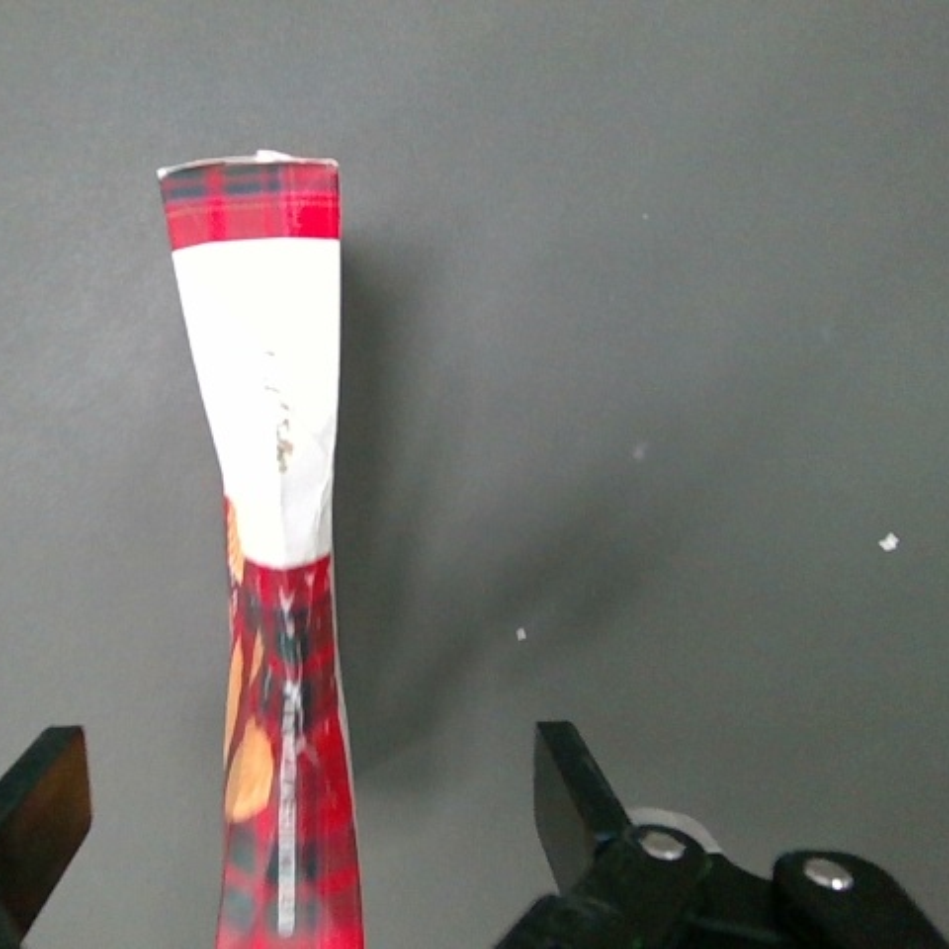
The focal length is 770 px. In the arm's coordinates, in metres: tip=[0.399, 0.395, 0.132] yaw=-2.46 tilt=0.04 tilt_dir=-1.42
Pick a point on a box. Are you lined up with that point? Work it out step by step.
Box: at (277, 594)
Going straight down, the gripper lands at: (310, 677)
Offset right in the image ≈ -0.008 m
Offset up in the image ≈ 0.022 m
Image right, in the arm's axes = (cos(yaw), sin(yaw)) = (cos(-2.46), sin(-2.46)) = (-0.777, -0.630)
Image up, in the arm's axes = (-sin(yaw), cos(yaw)) = (0.630, -0.777)
Move = offset right · image right + offset up · image up = -0.008 · (-0.777, -0.630) + 0.022 · (0.630, -0.777) = (0.020, -0.012) m
Target = tip + move = (0.399, 0.395) + (0.020, -0.012) = (0.419, 0.383) m
Length of the move = √(0.020² + (-0.012)²) = 0.023 m
Lined up (within 0.02 m)? 0.023 ≥ 0.02, so no
